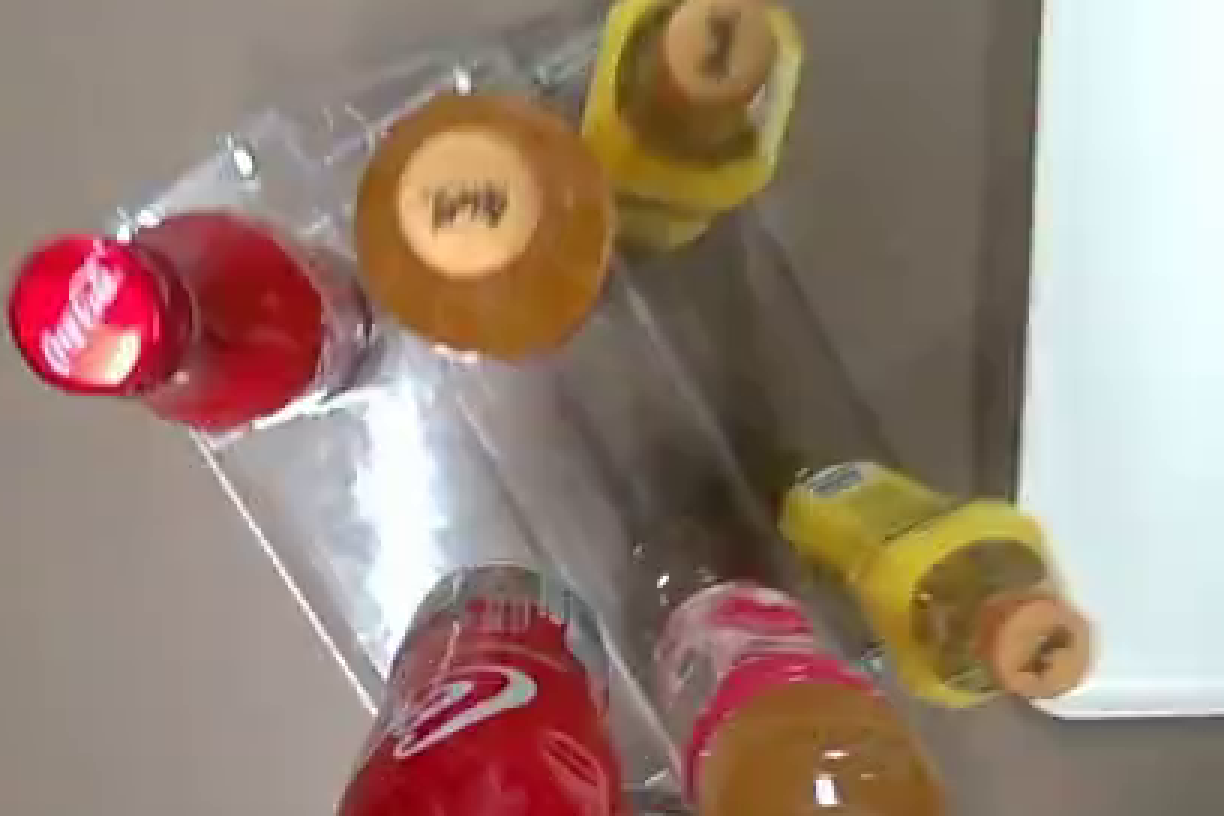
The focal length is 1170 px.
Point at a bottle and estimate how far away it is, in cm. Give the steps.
Location: (976, 622)
Edges: (877, 632), (1024, 514)
Apparent span = √((1024 - 877)² + (632 - 514)²) = 189 px
Physical span ≈ 6.0 cm
Depth = focal length · physical span / apparent span = 1170 · 6.0 / 189 = 37.1 cm
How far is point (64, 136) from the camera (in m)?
0.516
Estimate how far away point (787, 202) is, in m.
0.517
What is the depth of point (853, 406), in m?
0.534
